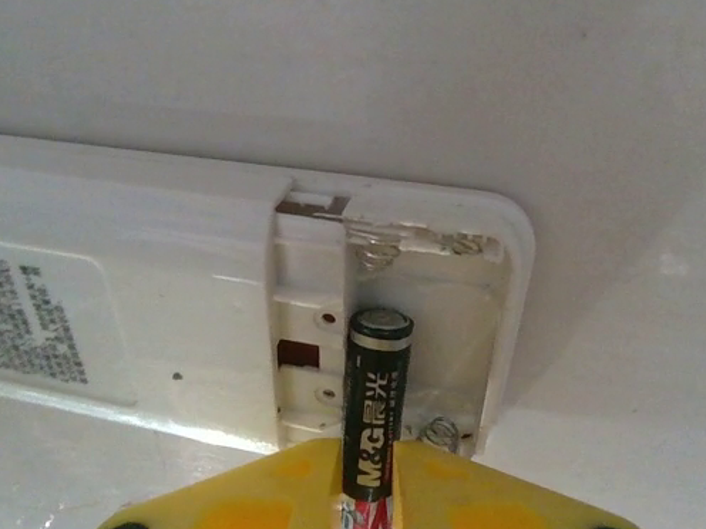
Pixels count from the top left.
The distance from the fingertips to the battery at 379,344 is 1.0 in.
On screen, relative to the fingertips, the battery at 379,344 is higher.
